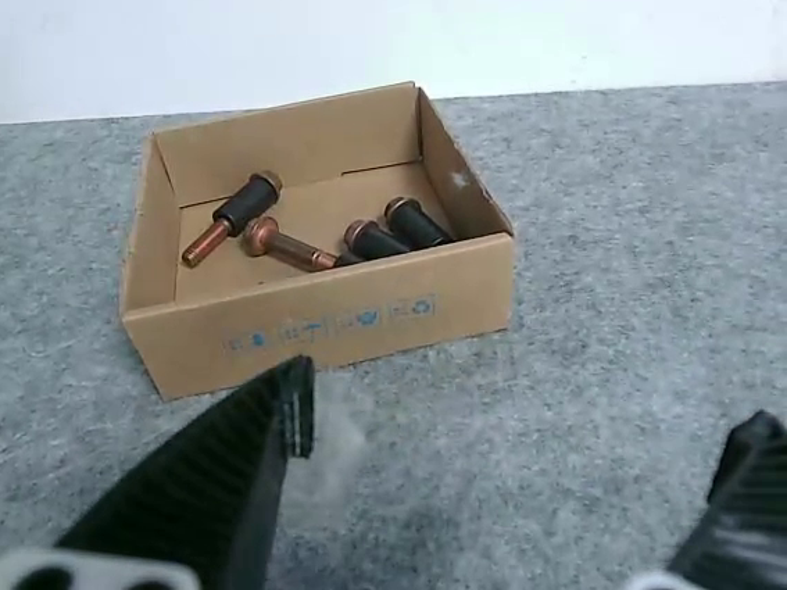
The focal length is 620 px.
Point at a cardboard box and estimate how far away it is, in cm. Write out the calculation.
Pixel: (218, 322)
Edges: (124, 273), (491, 199)
Size in the image = √((491 − 124)² + (273 − 199)²) = 374 px
Physical size ≈ 15.3 cm
Distance = focal length × physical size / size in the image = 620 × 15.3 / 374 = 25.4 cm
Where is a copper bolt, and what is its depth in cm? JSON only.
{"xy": [264, 239], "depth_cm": 31.9}
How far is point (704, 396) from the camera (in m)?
0.234
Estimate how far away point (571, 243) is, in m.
0.309
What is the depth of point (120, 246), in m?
0.348
